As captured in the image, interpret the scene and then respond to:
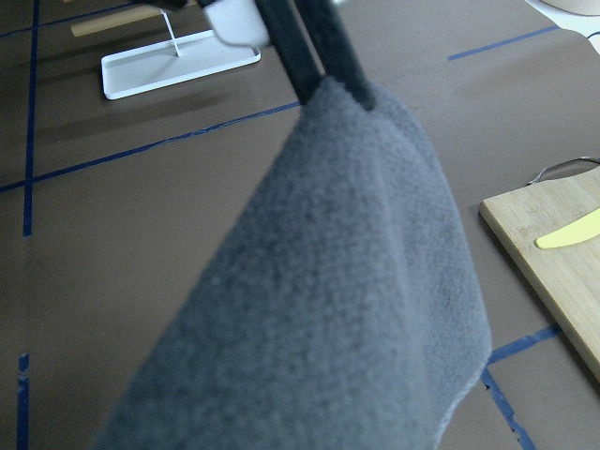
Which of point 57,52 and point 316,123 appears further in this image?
point 57,52

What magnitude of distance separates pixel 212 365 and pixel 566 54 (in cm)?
71.8

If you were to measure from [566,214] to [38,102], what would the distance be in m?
0.723

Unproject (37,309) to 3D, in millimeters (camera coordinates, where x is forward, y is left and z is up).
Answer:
(448, 273, -89)

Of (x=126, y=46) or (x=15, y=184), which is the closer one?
(x=15, y=184)

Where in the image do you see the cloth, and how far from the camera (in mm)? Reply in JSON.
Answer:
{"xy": [319, 282], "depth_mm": 99}

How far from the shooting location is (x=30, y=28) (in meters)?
0.790

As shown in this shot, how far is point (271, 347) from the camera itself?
0.310 feet

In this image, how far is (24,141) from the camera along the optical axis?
60.6 centimetres

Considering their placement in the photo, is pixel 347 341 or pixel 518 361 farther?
pixel 518 361

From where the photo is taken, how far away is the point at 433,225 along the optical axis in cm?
13.8

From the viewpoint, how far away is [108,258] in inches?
18.83

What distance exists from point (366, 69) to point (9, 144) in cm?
51.7

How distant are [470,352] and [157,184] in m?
0.458

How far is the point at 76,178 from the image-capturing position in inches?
21.81

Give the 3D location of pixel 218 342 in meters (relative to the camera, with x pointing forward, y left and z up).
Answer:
(0.095, 0.018, -0.026)

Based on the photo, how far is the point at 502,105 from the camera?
57.0 cm

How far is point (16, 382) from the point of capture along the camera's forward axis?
405mm
